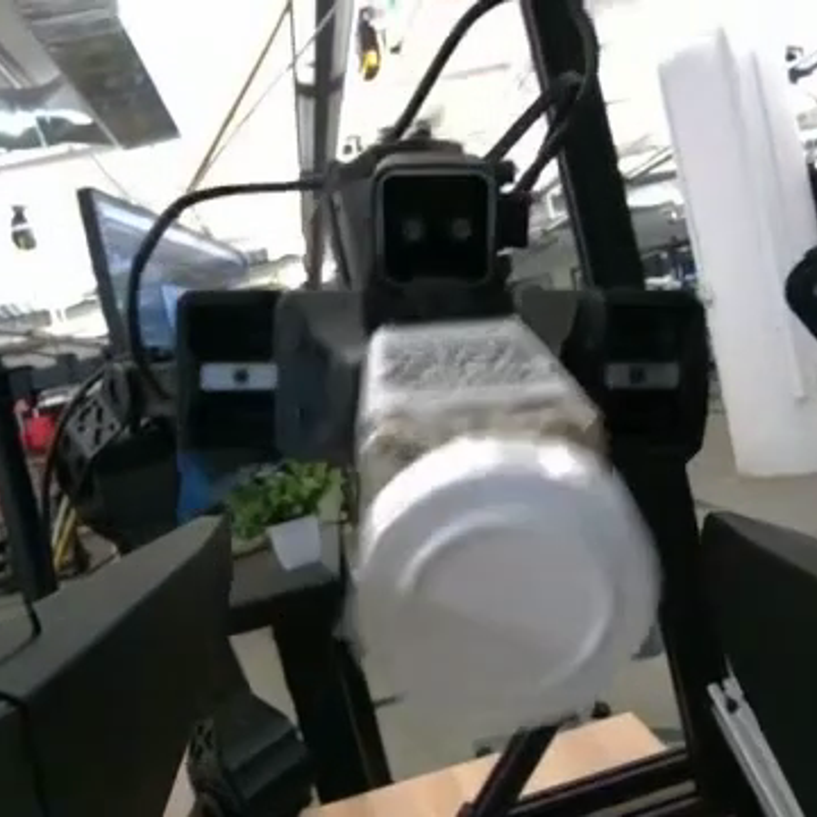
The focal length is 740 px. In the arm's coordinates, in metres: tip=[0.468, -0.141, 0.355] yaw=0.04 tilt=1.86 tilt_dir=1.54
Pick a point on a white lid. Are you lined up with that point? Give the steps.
White lid: at (509, 559)
Spot straight below the gripper: (469, 543)
Offset right in the picture ≈ 0.005 m
Offset up in the picture ≈ -0.008 m
Picture right, in the arm's axes = (cos(yaw), sin(yaw)) = (cos(0.04), sin(0.04)) = (0.999, 0.040)
Picture up, in the arm's axes = (-sin(yaw), cos(yaw)) = (-0.040, 0.999)
Move = offset right × picture right + offset up × picture up = 0.005 × (0.999, 0.040) + (-0.008) × (-0.040, 0.999) = (0.005, -0.008) m
New position = tip + move = (0.468, -0.141) + (0.005, -0.008) = (0.473, -0.149) m
Length of the move = √(0.005² + (-0.008)²) = 0.009 m
Lined up (within 0.02 m)? 0.009 < 0.02, so yes
